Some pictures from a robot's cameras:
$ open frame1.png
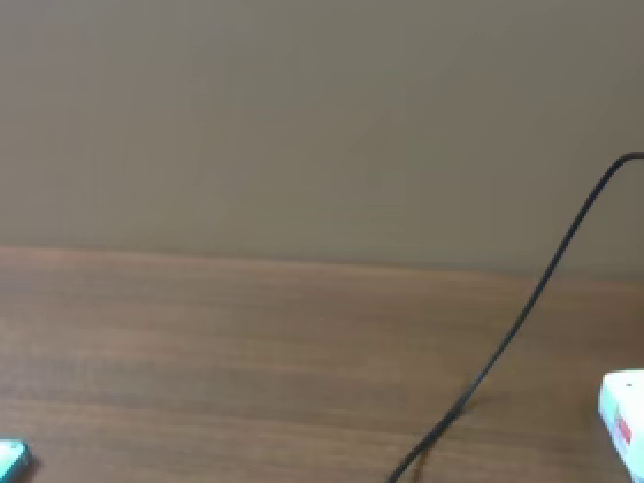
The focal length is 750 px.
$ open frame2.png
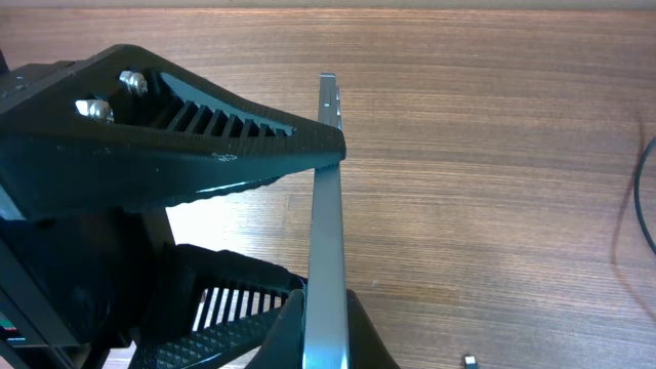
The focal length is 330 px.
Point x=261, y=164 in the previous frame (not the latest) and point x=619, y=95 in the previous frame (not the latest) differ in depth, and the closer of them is point x=619, y=95 in the previous frame (not the latest).
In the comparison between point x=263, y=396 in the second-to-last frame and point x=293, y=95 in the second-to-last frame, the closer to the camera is point x=263, y=396 in the second-to-last frame.
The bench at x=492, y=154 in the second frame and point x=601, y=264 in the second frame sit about 15.5 cm from each other.
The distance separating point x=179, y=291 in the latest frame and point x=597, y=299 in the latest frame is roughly 39.0 cm.
